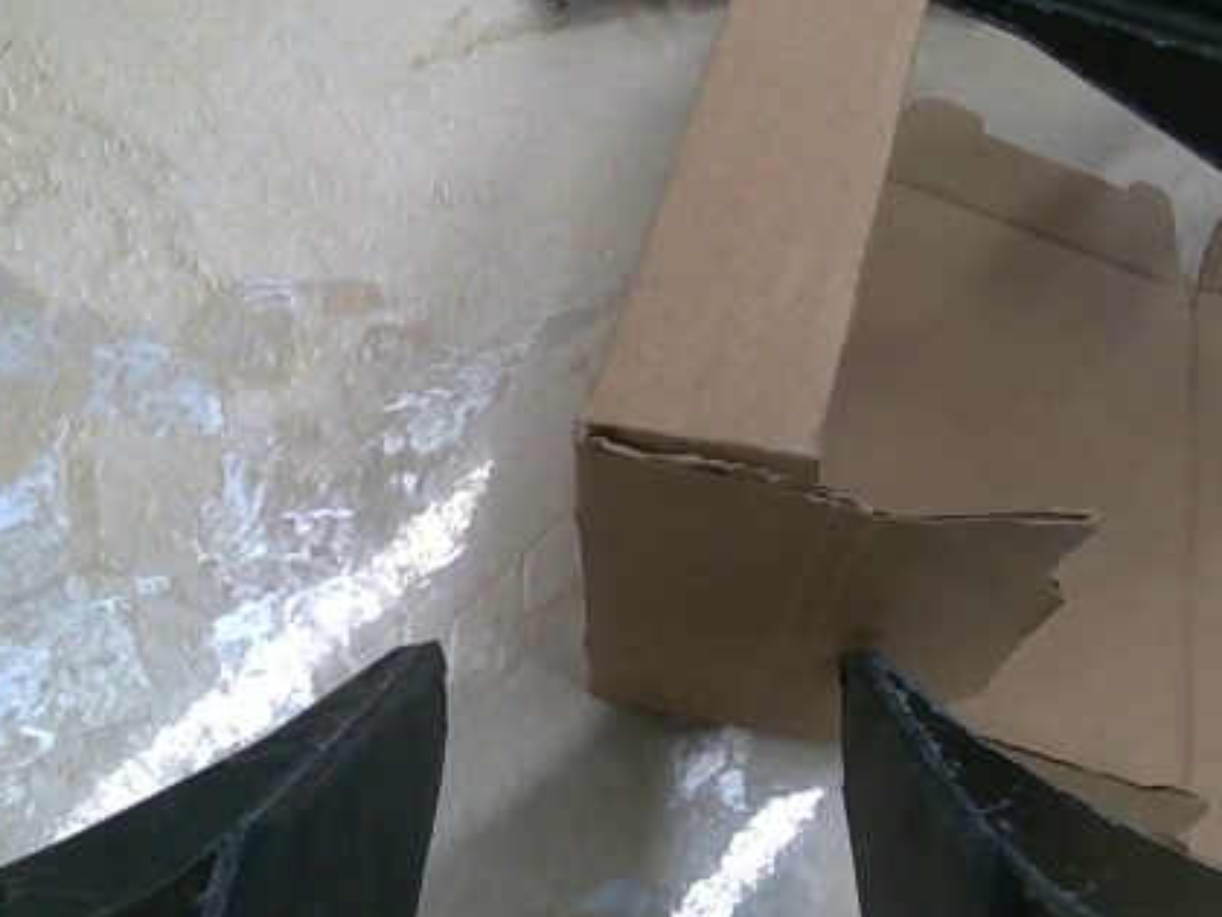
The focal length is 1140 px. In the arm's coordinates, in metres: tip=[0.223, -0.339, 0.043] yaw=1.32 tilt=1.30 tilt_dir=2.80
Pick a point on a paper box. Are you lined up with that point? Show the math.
Paper box: at (915, 353)
Where the gripper would land if lowered vertically: (642, 680)
Offset right in the image ≈ 0.061 m
Offset up in the image ≈ 0.079 m
Image right, in the arm's axes = (cos(yaw), sin(yaw)) = (cos(1.32), sin(1.32)) = (0.248, 0.969)
Image up, in the arm's axes = (-sin(yaw), cos(yaw)) = (-0.969, 0.248)
Move = offset right * image right + offset up * image up = 0.061 * (0.248, 0.969) + 0.079 * (-0.969, 0.248) = (-0.061, 0.079) m
New position = tip + move = (0.223, -0.339) + (-0.061, 0.079) = (0.162, -0.260) m
Length of the move = sqrt((-0.061)^2 + 0.079^2) = 0.100 m
Lined up (within 0.02 m)? 0.100 >= 0.02, so no
